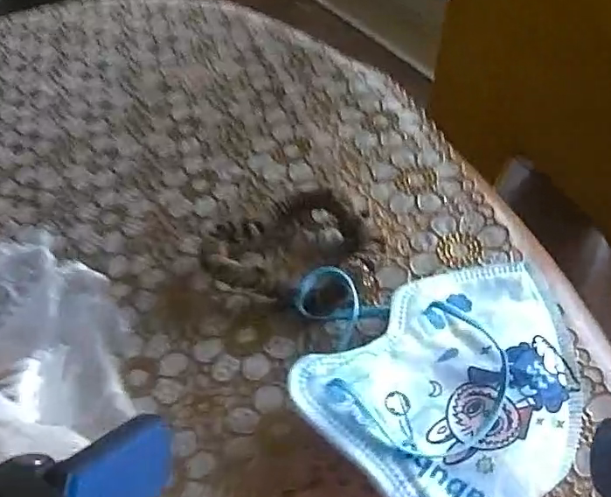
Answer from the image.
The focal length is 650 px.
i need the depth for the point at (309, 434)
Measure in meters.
0.228 meters
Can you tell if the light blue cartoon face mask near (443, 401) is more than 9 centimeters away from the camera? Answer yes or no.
yes
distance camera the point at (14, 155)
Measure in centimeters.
35.4 centimeters
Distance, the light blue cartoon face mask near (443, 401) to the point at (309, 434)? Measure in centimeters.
5.0 centimeters
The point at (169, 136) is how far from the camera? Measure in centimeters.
33.9 centimeters
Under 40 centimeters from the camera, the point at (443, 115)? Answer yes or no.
no
